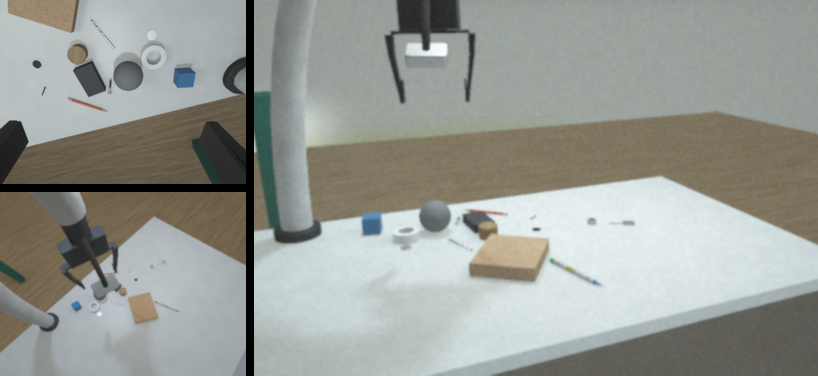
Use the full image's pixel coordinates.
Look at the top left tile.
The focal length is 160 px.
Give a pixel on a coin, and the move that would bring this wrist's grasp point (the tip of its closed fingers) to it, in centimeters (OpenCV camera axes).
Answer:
(152, 35), offset (6.6, -14.5, 23.5)

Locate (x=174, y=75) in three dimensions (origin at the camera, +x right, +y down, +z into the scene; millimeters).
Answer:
(123, -41, 376)

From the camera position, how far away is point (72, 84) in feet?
1.26

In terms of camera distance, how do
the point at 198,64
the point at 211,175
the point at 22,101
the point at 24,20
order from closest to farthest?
the point at 24,20 < the point at 198,64 < the point at 22,101 < the point at 211,175

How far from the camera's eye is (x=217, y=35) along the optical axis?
1.105 ft

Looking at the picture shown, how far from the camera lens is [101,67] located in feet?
1.20

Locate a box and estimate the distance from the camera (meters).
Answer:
(89, 78), 0.356 meters

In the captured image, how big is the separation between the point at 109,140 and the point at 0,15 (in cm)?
134.0

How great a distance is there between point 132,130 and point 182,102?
108.0 centimetres

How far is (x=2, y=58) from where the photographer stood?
1.147 ft

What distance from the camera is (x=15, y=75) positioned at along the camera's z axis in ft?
1.21

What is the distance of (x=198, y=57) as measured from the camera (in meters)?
0.36

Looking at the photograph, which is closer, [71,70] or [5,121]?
[71,70]

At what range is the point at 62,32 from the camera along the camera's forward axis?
0.33 metres

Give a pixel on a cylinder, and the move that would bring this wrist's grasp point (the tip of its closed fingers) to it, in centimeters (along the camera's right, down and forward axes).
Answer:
[77, 54], offset (-8.9, -10.3, 22.7)

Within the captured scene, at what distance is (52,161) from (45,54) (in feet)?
5.29

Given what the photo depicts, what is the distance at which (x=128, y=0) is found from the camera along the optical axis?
30.2 centimetres

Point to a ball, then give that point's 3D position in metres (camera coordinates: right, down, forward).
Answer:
(128, 75), at (0.010, -0.032, 0.309)

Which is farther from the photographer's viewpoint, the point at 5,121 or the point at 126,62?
the point at 5,121

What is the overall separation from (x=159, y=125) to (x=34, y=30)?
1291 millimetres

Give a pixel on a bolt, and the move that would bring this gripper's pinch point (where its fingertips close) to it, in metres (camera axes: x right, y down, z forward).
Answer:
(110, 87), offset (-0.027, -0.036, 0.286)

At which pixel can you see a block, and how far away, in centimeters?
(184, 77), 34.4 centimeters

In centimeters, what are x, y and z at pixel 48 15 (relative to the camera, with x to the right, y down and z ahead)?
(-13.6, -14.2, 28.8)
